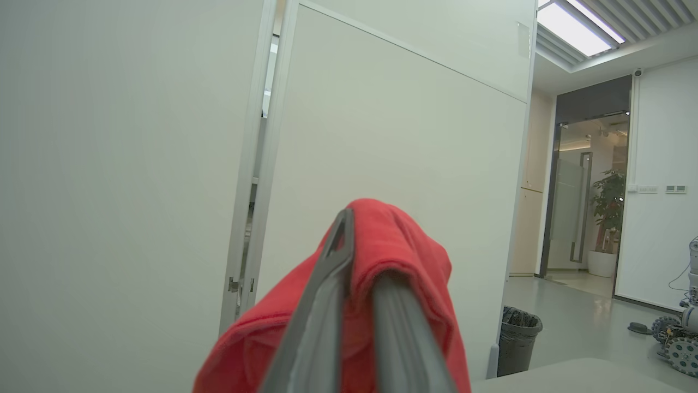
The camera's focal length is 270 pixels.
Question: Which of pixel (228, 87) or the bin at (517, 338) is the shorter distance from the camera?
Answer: Pixel (228, 87).

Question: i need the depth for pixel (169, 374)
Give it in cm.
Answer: 60.9 centimetres.

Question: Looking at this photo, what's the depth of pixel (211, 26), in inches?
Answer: 24.7 inches.

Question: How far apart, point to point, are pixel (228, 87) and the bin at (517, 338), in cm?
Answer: 136.3 centimetres.

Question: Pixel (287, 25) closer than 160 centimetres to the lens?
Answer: Yes.

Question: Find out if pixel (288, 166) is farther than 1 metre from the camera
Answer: No.

